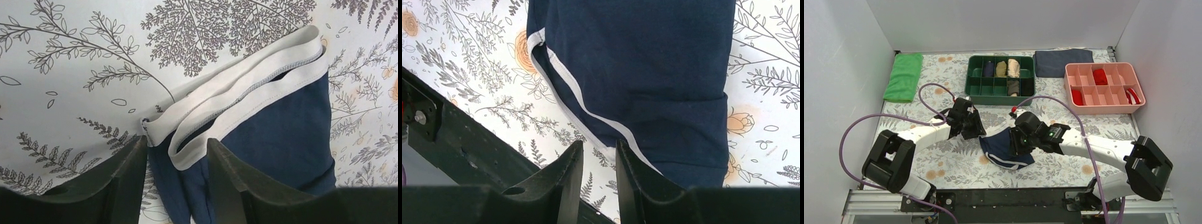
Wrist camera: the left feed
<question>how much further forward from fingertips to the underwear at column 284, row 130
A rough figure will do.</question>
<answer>3 centimeters</answer>
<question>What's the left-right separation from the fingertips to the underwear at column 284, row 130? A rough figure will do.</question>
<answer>Right 8 centimeters</answer>
